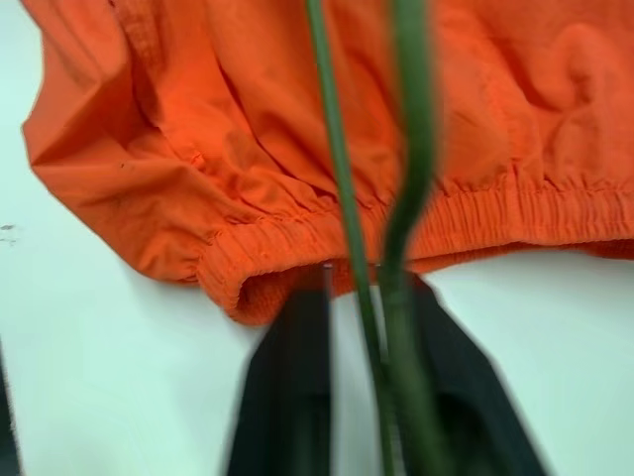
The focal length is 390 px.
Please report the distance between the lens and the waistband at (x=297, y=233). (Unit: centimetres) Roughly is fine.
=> Around 11 centimetres.
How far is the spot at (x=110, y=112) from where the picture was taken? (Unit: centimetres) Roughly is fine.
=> I'd estimate 11 centimetres.
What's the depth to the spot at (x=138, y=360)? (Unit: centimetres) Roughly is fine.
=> Approximately 13 centimetres.
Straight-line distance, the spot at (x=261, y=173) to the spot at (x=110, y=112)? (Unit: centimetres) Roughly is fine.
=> I get 5 centimetres.
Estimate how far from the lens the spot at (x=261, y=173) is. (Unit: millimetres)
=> Maybe 116 millimetres.
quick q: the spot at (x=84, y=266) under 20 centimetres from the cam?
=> yes
